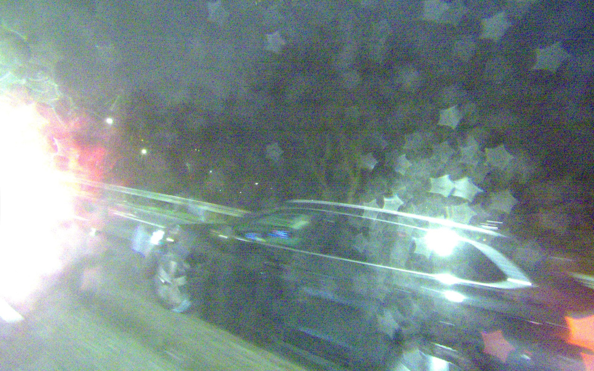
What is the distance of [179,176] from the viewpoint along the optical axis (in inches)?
762

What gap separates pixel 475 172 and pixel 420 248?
40.6 feet

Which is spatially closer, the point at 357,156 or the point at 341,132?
the point at 357,156

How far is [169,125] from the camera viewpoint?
33.6 m

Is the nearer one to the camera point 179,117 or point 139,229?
point 139,229

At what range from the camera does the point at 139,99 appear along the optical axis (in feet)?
105

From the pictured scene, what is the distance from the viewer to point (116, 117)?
104 ft

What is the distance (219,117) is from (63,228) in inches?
1197

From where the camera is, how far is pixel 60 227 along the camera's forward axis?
7.27 meters

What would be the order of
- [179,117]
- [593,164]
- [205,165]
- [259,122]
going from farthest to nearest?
[179,117], [259,122], [205,165], [593,164]

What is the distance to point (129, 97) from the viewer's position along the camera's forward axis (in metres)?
34.6

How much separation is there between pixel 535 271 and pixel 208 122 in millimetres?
41001

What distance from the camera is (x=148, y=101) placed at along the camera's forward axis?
1288 inches

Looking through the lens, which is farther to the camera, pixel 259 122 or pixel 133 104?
pixel 133 104

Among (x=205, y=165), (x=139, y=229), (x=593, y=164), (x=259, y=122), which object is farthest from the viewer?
(x=259, y=122)

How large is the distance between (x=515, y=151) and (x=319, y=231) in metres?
12.3

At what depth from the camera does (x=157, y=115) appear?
33.3m

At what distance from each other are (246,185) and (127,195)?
595 centimetres

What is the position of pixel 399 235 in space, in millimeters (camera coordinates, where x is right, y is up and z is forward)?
(827, -329, 2489)

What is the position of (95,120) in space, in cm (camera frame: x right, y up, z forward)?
(-1962, 687, 2948)

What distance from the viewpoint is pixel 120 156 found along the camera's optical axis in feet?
120

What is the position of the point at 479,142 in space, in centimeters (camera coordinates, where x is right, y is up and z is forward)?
(725, 197, 1221)

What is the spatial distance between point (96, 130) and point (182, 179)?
17.9 m
